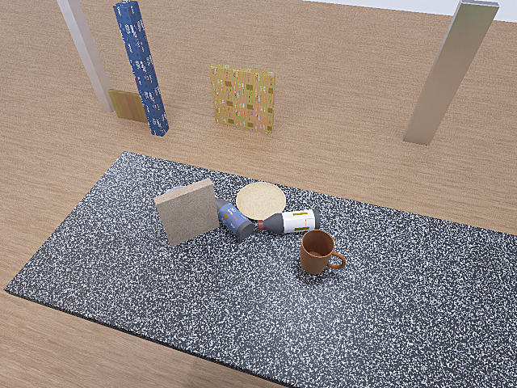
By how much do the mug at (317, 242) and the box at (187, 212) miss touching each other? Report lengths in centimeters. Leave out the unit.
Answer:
24.2
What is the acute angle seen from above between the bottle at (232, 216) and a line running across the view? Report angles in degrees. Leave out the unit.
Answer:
48
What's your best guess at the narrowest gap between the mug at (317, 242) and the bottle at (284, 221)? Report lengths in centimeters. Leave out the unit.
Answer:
5.4
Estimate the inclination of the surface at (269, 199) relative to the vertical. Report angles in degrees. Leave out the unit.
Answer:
90
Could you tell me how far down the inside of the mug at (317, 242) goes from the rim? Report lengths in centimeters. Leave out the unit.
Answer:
9.1
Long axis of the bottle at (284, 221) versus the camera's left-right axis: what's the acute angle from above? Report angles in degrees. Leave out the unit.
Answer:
7
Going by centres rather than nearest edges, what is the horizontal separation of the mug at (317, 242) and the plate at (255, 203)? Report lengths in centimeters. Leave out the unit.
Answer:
24.8
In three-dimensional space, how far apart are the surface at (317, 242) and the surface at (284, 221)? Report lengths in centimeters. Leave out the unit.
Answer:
10.6
